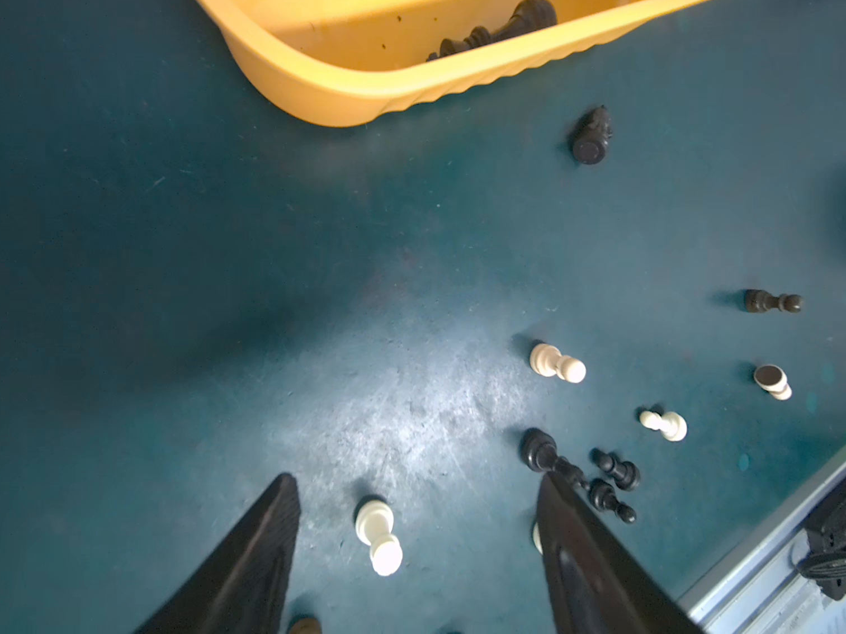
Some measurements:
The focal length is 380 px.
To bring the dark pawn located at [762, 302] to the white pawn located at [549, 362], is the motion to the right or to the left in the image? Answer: left
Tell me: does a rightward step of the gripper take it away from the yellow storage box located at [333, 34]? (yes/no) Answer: yes
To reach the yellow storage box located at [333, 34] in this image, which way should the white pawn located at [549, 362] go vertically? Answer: up
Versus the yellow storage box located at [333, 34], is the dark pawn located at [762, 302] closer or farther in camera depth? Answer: farther
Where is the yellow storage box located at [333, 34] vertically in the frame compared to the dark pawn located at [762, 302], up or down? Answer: up
